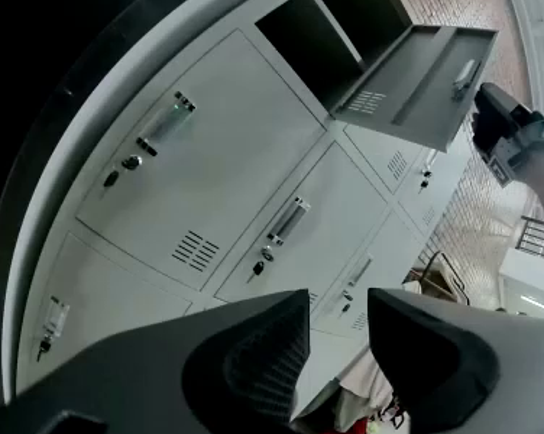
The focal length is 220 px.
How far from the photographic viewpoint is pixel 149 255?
0.40 m

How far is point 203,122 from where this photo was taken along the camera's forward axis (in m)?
0.35

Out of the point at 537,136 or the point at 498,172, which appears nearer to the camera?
the point at 537,136

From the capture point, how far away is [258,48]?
33.4cm

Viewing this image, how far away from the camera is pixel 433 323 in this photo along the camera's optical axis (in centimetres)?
5.6

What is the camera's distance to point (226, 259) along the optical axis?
449 millimetres

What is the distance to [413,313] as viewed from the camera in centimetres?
6.5

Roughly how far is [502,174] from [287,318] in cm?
44.3

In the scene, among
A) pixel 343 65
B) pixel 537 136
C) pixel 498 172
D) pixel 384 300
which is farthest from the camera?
pixel 343 65

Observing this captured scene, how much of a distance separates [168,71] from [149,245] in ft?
0.94

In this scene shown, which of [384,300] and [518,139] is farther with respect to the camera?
[518,139]

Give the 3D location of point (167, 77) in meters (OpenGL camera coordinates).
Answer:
(-0.183, 0.211, -0.313)

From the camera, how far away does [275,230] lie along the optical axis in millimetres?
462

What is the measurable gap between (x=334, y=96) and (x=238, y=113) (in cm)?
22.5

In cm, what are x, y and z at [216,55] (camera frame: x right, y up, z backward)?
(-11.3, 26.5, -32.3)

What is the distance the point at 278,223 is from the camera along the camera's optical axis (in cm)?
46.0

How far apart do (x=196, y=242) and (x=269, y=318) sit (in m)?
0.36

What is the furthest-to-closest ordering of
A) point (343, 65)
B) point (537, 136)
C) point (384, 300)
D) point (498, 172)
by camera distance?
point (343, 65), point (498, 172), point (537, 136), point (384, 300)

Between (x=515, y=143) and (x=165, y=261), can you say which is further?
(x=165, y=261)

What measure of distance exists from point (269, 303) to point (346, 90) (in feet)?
1.59

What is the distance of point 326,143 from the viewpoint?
439 mm

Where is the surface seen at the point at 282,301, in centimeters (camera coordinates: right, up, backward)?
(0.3, -3.4, -9.0)

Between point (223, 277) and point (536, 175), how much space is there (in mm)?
613
